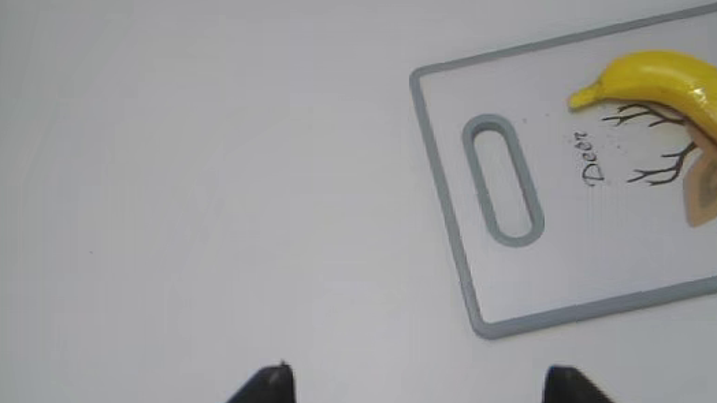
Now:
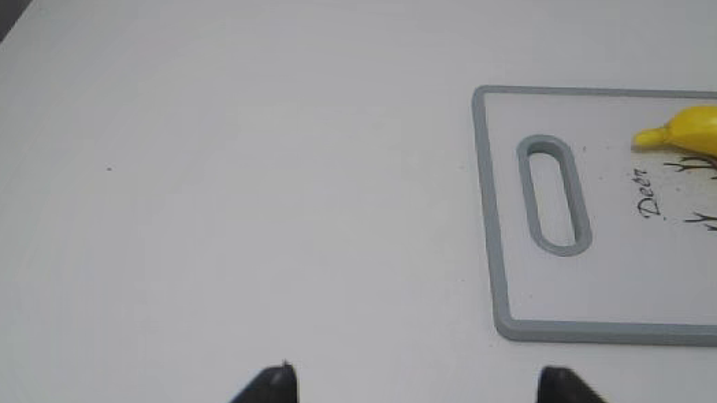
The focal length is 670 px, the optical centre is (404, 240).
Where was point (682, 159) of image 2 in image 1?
[618, 109]
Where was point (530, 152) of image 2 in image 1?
[474, 135]
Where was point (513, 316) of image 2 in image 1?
[485, 319]
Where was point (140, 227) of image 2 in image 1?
[138, 307]
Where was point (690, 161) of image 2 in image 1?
[626, 111]
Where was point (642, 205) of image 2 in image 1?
[586, 173]
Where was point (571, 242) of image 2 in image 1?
[526, 229]
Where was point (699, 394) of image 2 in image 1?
[656, 354]
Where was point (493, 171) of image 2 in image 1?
[443, 167]
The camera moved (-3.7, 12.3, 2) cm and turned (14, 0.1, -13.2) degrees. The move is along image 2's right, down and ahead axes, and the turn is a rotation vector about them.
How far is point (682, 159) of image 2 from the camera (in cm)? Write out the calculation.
Match in image 1: (618, 109)
Lens distortion: small
Corrected for the turn = (618, 109) rotated by (-14, -0.1, 13.2) degrees = (620, 325)
Shift in y = 325 − 159 = 166 px
Pixels from centre = 325 − 240 = 85 px
Depth = (focal length × move down − pixels from centre × move ahead) / shift = (670 × 12.3 − 85 × 2) / 166 = (8241 − 170) / 166 = 8071 / 166 = 48.6 cm
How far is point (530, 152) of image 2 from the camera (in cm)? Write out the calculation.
Match in image 1: (474, 135)
Lens distortion: small
Corrected for the turn = (474, 135) rotated by (-14, -0.1, 13.2) degrees = (476, 317)
Shift in y = 317 − 152 = 165 px
Pixels from centre = 317 − 240 = 77 px
Depth = (focal length × move down − pixels from centre × move ahead) / shift = (670 × 12.3 − 77 × 2) / 165 = (8241 − 154) / 165 = 8087 / 165 = 49.0 cm
